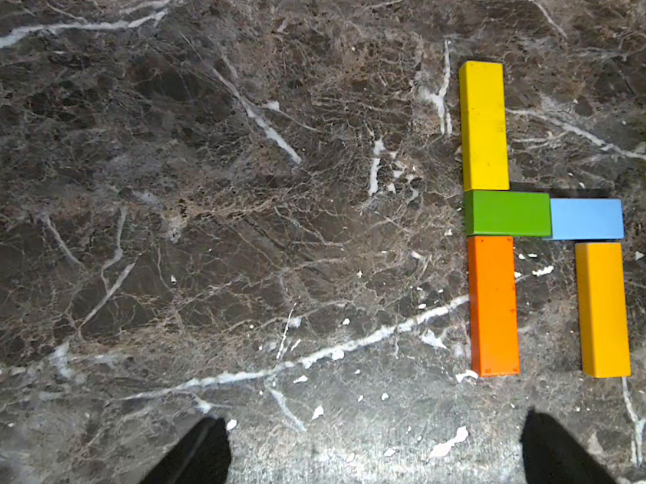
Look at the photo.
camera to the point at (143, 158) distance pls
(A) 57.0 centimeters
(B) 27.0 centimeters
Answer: (B)
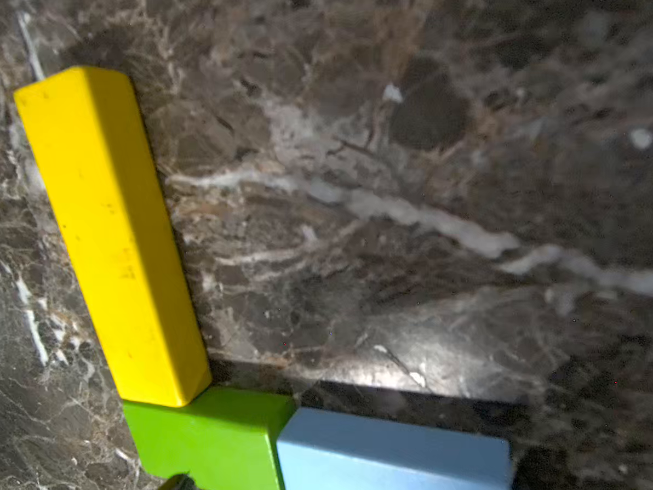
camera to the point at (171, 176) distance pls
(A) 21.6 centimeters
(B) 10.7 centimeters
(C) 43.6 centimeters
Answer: (B)
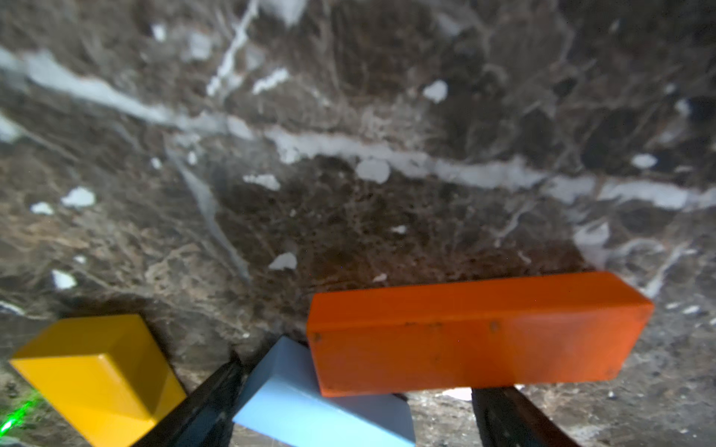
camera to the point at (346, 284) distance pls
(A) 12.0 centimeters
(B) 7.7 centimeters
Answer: (B)
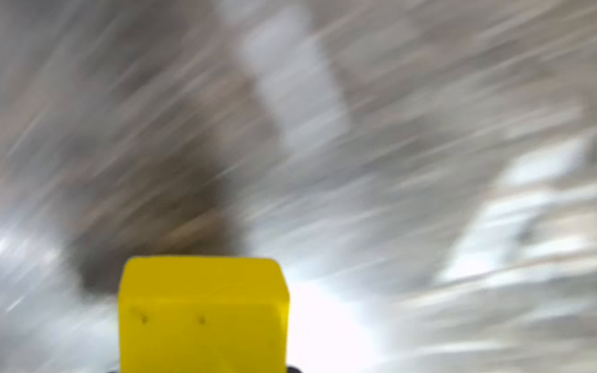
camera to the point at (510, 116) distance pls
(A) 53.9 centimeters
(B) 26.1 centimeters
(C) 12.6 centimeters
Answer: (C)
